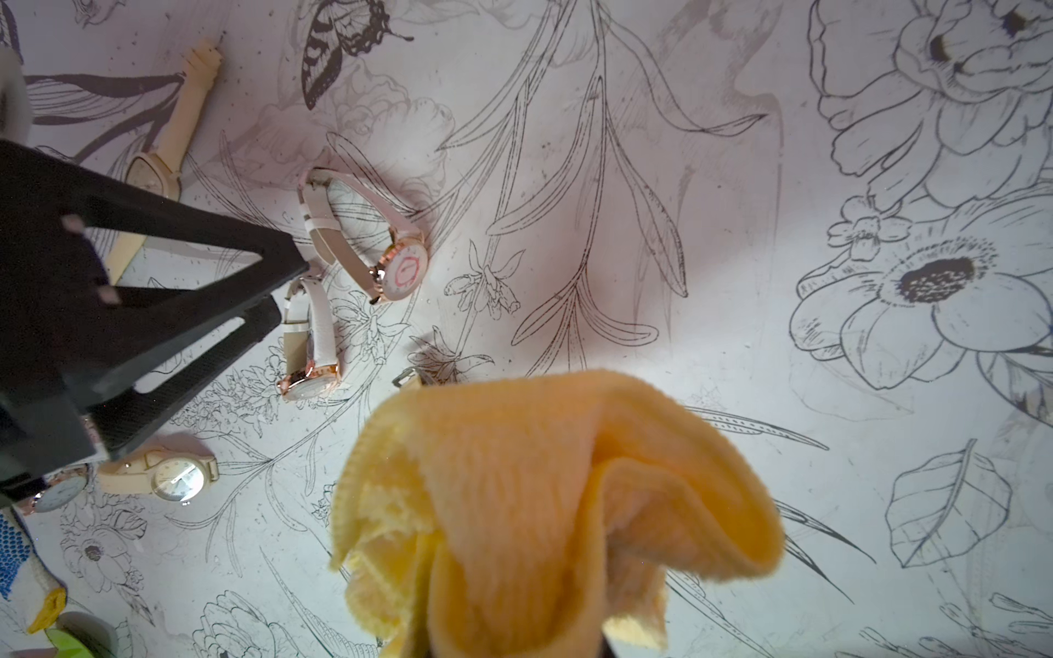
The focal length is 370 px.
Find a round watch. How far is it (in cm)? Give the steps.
Location: (389, 282)
Edge pixels: (300, 181), (418, 286)
Apparent size = √((418 - 300)² + (286 - 181)²) = 158 px
Actual size ≈ 7.8 cm
Depth = focal length × actual size / apparent size = 370 × 7.8 / 158 = 18.3 cm
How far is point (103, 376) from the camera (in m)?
0.094
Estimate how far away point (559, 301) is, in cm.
18.0
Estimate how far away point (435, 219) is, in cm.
18.8
